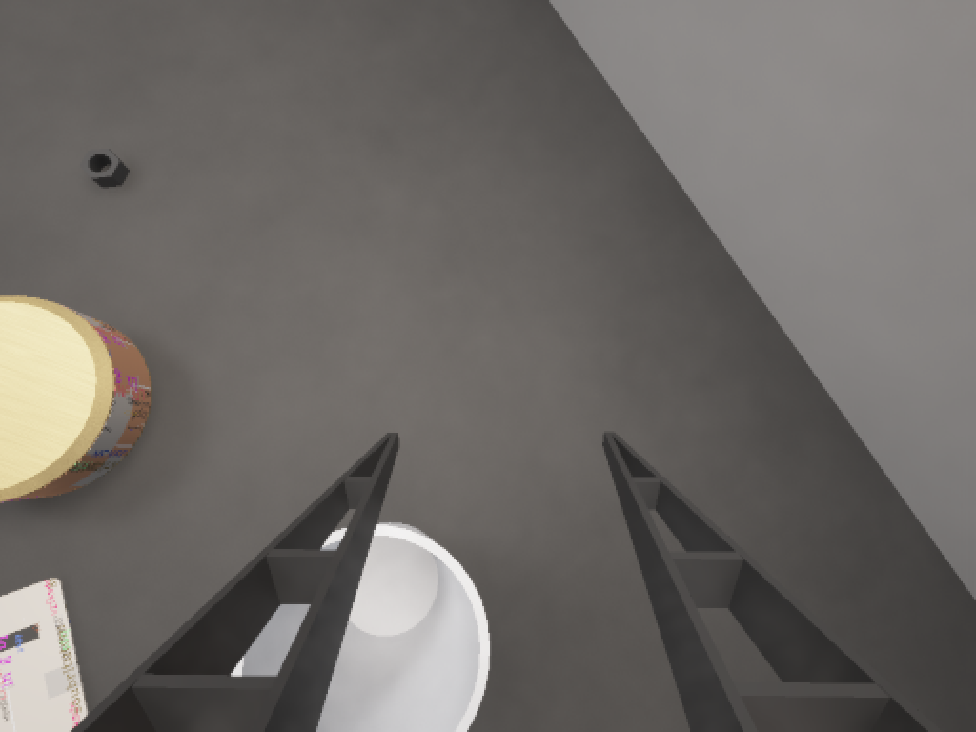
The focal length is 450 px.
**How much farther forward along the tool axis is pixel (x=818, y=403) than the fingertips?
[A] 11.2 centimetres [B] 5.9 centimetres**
A

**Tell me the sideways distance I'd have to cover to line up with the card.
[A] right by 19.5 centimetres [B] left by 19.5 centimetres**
B

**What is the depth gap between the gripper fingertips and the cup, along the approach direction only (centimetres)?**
0.8 centimetres

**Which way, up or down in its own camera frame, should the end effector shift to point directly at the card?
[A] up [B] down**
B

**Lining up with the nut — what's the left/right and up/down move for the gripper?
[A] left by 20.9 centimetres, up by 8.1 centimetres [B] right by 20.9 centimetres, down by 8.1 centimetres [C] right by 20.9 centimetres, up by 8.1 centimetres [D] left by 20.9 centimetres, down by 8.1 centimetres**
A

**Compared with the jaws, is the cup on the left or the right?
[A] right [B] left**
B

